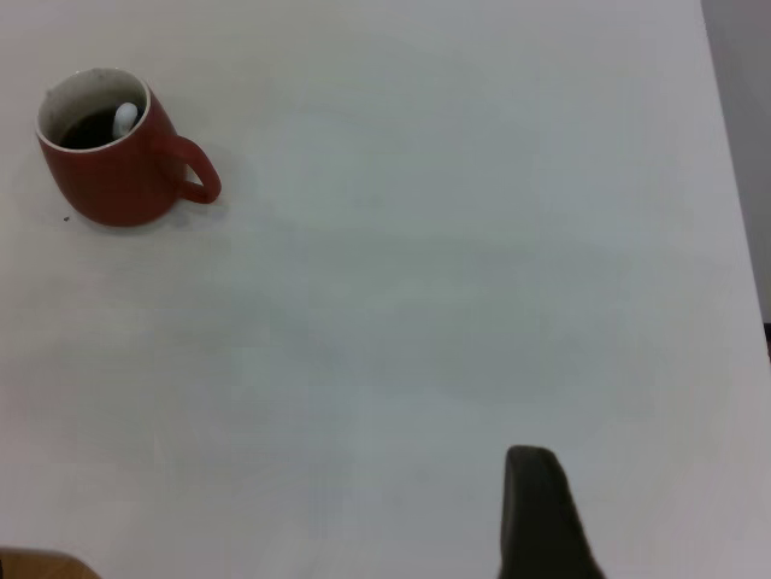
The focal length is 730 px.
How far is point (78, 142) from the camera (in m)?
0.546
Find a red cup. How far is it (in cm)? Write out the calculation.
Position in the image: (127, 181)
Opposite edges: (62, 190), (169, 121)
Span in the image = √((169 - 62)² + (190 - 121)²) = 127 px
True span ≈ 9.5 cm
Distance from the camera = focal length · true span / span in the image = 730 · 9.5 / 127 = 54.6 cm
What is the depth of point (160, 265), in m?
0.556
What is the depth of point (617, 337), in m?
0.520
